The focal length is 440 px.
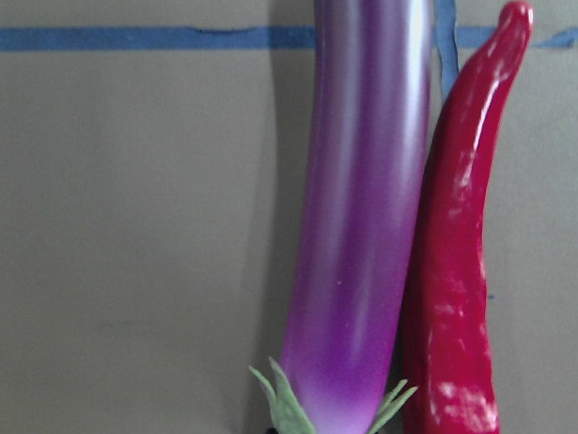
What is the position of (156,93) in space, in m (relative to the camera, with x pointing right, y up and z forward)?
(-0.056, 0.052, 0.185)

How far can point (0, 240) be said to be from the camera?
17.6 centimetres

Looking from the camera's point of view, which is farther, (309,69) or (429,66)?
(309,69)

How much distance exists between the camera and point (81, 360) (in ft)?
0.57

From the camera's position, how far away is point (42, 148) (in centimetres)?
18.0

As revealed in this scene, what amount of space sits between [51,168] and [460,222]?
0.538 feet

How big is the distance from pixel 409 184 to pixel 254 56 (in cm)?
8.9

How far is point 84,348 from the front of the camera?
176 millimetres

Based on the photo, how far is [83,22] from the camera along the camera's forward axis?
18.4 centimetres

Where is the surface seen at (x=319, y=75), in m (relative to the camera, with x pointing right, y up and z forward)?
(0.011, 0.054, 0.166)

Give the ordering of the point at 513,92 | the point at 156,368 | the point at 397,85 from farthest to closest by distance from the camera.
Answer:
the point at 513,92 > the point at 156,368 > the point at 397,85

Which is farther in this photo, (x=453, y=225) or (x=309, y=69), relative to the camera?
(x=309, y=69)

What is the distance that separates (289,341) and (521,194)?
0.12 m

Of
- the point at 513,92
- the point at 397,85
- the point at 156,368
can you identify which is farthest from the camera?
the point at 513,92

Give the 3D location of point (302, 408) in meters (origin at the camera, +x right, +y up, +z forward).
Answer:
(0.005, -0.067, 0.152)

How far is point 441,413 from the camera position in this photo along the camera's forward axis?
15.3cm

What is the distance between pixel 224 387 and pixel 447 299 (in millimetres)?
95

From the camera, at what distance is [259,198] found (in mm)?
185

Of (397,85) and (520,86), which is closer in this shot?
(397,85)

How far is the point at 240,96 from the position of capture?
0.19 meters

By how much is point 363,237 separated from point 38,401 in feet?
0.47

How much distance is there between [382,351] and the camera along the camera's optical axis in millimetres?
154

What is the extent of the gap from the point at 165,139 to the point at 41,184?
53mm
